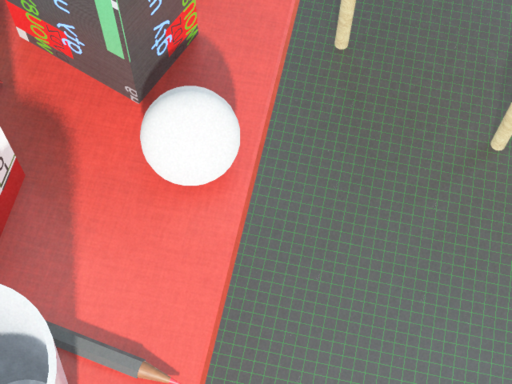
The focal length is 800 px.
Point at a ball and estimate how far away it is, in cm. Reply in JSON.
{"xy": [190, 135], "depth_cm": 42.8}
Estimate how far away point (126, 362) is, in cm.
41.5
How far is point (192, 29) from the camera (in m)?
0.512
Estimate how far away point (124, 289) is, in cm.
44.4
